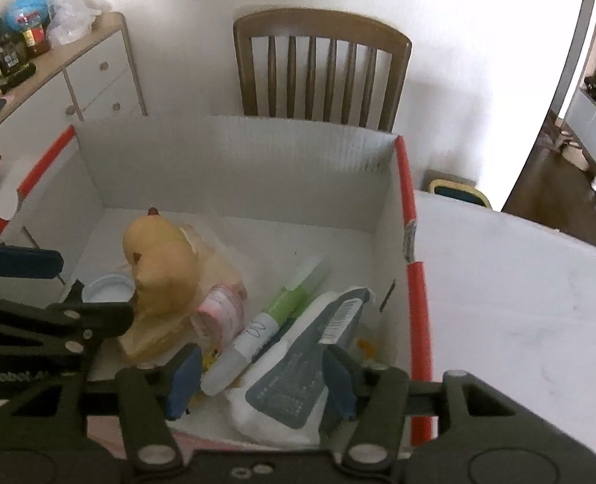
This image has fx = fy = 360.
### Under 18 centimetres from the camera, point (48, 159)? Return a boolean.
False

### From where this photo was taken, how far away is point (307, 28)? Measure in cm.
It's 80.9 centimetres away.

### Tell me how much more distant point (20, 59) is than point (169, 151). Measure in cm.
I'd say 37.2 centimetres.

### How far from the camera would you say point (267, 133) is? Measure in cm.
I'd estimate 25.8 centimetres.

### distance from camera to point (349, 195)? Measure in cm.
It's about 29.4 centimetres away.

### How far back from the lens is point (471, 248)? Measure in cm.
It's about 32.2 centimetres away.

### What is the true 3D distance from point (169, 151) to point (48, 159)? Measure in cm.
It's about 10.5 centimetres.

